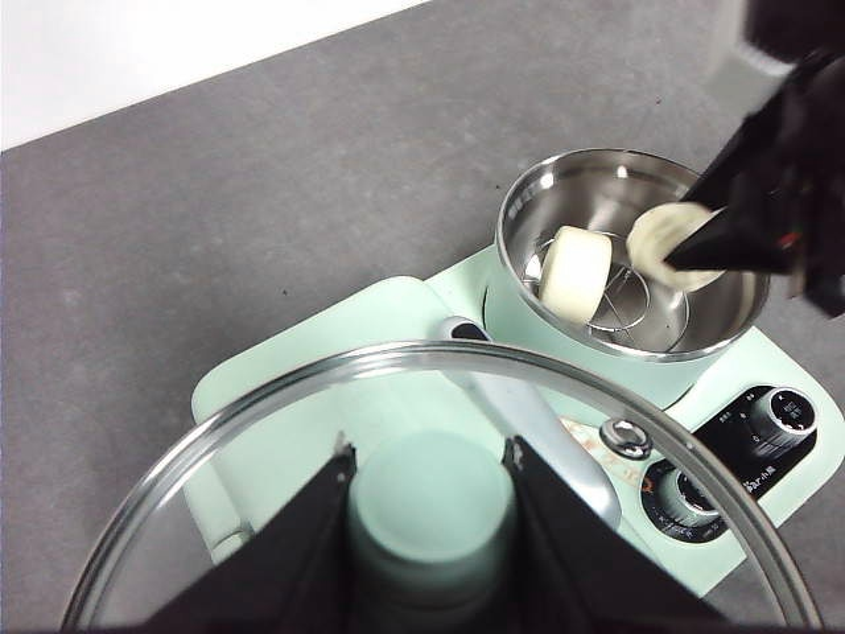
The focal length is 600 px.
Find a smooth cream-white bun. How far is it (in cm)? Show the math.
Location: (576, 264)
Edge pixels: (543, 267), (605, 282)
Span in pixels = sqrt((605 - 543)^2 + (282 - 267)^2) = 64 px
True span: about 3.8 cm
Depth = focal length * true span / span in pixels = 600 * 3.8 / 64 = 35.6 cm
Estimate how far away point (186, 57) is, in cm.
61.1
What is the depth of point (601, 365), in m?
0.324
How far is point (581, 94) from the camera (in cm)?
65.5
